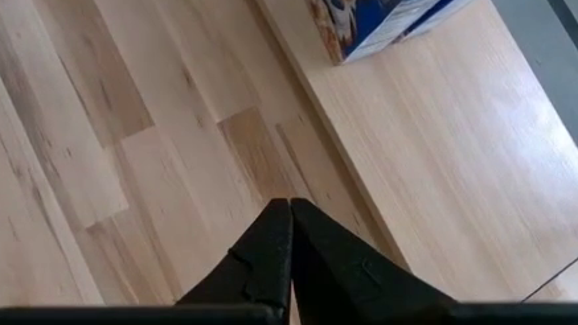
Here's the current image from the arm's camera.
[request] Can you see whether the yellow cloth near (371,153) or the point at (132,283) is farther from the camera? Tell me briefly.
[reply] I can't spot any yellow cloth.
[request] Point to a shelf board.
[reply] (456,114)
